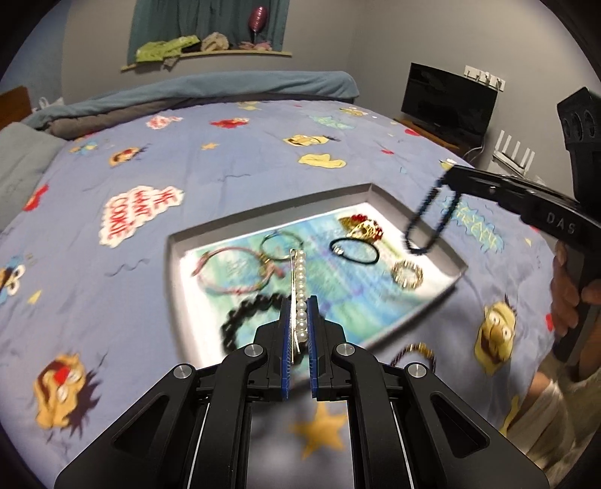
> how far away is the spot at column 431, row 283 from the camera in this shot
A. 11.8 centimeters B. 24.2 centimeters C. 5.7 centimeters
B.
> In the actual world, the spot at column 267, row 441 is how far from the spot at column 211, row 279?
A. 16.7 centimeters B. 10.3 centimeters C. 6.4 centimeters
A.
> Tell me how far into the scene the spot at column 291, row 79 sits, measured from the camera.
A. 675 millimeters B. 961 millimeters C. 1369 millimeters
B.
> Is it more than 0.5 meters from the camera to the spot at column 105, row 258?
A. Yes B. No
B.
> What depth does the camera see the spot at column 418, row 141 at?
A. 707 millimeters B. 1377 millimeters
A.
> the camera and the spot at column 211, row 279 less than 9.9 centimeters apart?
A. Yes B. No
B.
